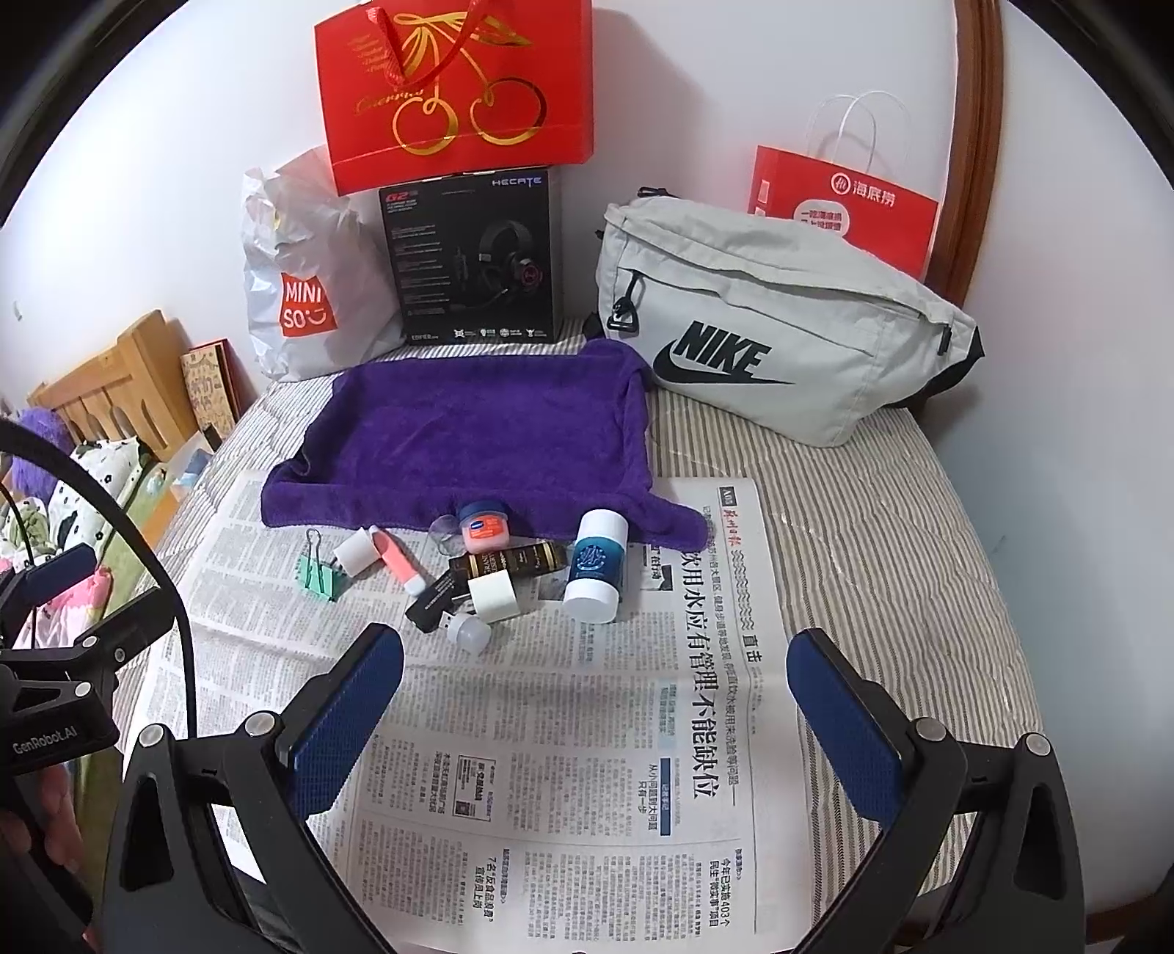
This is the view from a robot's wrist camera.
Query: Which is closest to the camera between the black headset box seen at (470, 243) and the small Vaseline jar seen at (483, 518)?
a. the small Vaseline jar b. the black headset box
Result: a
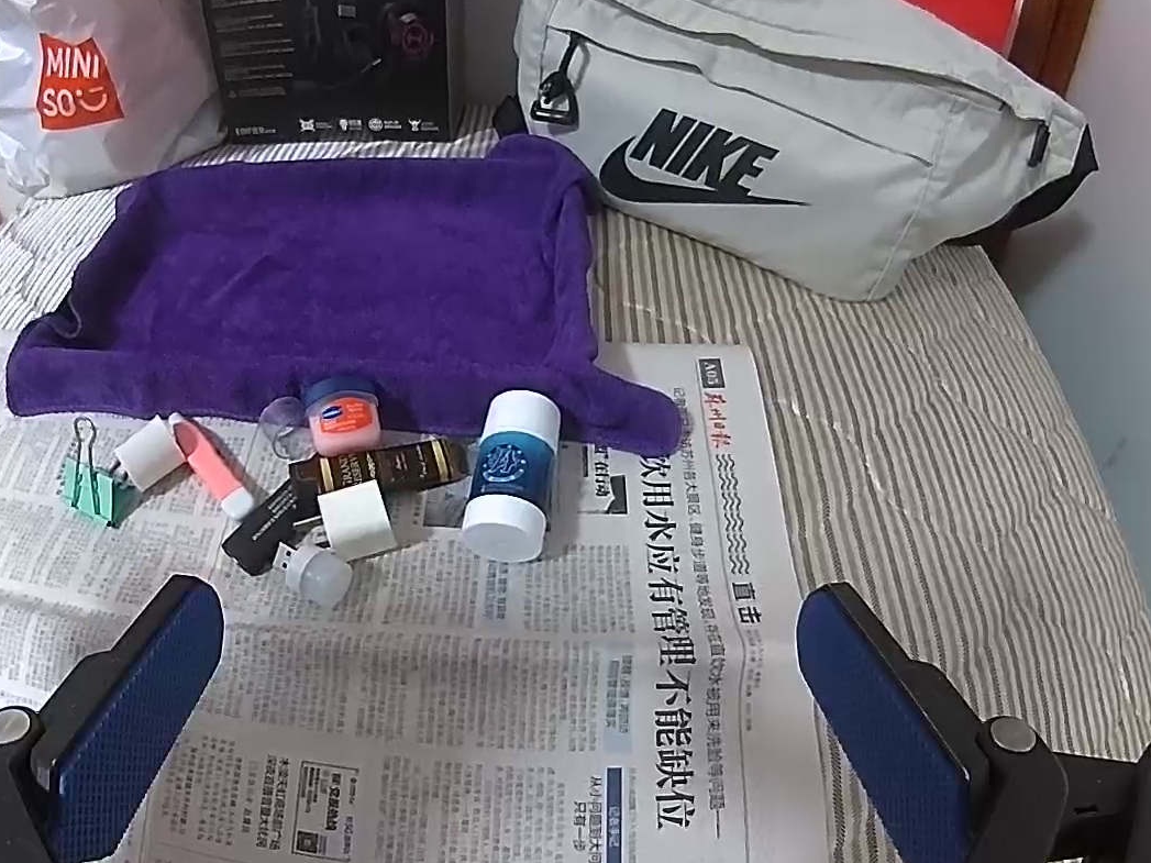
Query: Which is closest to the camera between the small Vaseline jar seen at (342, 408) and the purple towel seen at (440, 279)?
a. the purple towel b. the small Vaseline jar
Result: b
